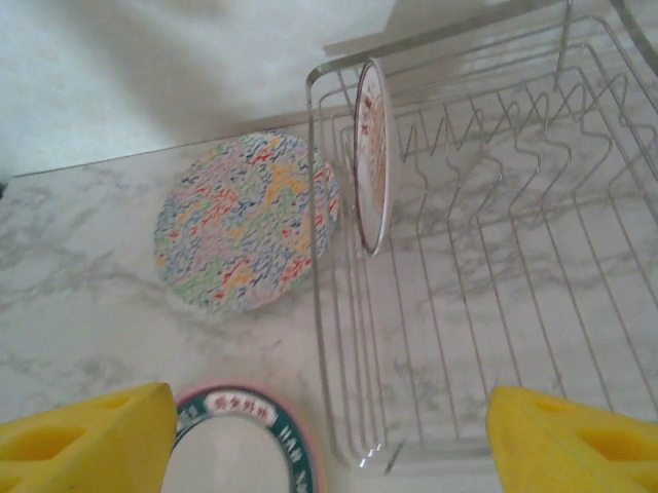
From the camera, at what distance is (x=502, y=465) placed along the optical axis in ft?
0.28

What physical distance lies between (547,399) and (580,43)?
0.49 meters

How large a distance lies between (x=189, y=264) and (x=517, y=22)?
0.46 meters

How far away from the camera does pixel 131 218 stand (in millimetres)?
594

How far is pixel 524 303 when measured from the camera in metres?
0.39

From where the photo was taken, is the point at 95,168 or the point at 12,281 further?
the point at 95,168

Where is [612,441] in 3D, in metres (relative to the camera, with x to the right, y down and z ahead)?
(0.050, 0.034, 0.070)

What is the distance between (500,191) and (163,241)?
41.7cm

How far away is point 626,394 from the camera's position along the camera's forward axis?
13.13 inches

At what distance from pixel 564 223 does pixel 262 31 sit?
37.9 cm

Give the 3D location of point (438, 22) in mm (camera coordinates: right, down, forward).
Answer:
(115, -239, 421)

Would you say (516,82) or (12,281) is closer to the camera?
(516,82)

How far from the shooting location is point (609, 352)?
0.35m

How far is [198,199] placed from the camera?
0.55m

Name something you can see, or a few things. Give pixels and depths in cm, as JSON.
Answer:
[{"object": "dish rack", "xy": [329, 340], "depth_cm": 42.9}]

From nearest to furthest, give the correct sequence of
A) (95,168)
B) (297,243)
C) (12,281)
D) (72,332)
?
1. (297,243)
2. (72,332)
3. (12,281)
4. (95,168)

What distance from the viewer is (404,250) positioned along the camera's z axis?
44.6 centimetres

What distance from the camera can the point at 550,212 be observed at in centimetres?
41.5
